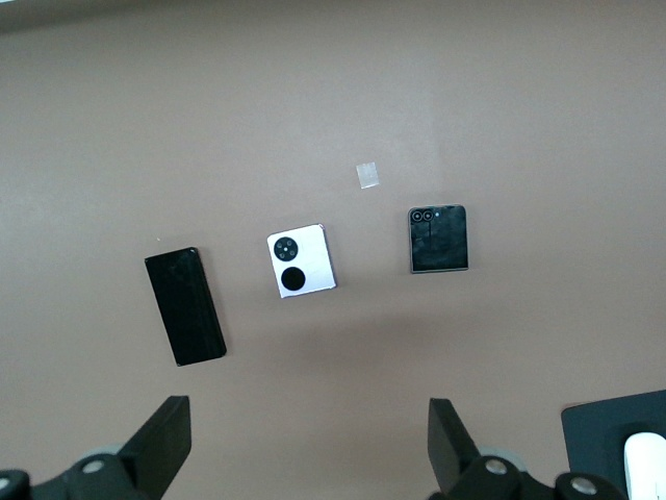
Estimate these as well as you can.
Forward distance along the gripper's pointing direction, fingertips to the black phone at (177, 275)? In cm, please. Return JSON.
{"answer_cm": 38.2}
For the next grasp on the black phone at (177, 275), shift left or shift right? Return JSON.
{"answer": "left"}
